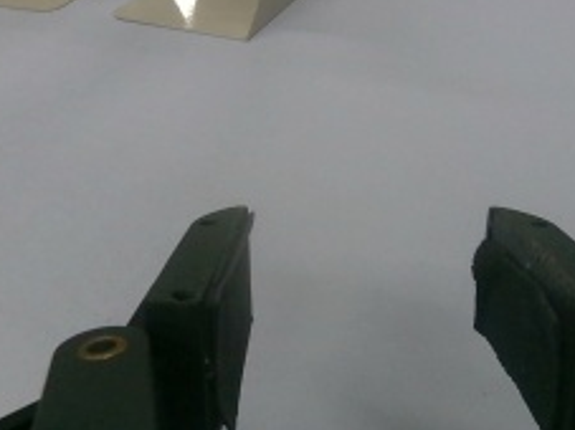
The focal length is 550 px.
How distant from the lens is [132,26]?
0.951 ft

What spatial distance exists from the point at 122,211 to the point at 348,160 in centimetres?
8.1

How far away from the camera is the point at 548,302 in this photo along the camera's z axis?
0.073 metres

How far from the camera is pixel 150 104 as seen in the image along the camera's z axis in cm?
23.4

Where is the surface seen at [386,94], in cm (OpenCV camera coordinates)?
(4.2, -5.1, 23.3)

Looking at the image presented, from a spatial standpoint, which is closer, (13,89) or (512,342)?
(512,342)

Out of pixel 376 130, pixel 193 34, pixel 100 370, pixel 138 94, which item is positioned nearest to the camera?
pixel 100 370

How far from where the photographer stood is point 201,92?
0.784ft

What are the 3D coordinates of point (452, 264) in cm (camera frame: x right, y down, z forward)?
(5.0, 1.5, 16.3)

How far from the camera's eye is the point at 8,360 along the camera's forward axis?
0.147 m

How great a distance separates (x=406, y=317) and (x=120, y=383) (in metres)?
0.103

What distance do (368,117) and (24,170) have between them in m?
0.131

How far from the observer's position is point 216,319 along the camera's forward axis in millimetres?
73

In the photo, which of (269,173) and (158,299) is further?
(269,173)

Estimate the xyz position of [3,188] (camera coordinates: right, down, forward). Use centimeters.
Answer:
(-9.9, -0.9, 19.7)

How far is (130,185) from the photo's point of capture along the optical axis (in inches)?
7.71

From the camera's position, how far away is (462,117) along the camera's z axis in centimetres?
21.8

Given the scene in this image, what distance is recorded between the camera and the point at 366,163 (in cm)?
19.9

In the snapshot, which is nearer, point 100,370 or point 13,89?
point 100,370

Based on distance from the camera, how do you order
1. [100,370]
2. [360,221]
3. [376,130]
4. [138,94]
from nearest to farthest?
1. [100,370]
2. [360,221]
3. [376,130]
4. [138,94]

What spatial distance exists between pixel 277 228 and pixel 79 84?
129mm

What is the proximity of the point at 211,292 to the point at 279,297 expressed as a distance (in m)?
0.085

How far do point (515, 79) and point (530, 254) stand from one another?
18.4 centimetres
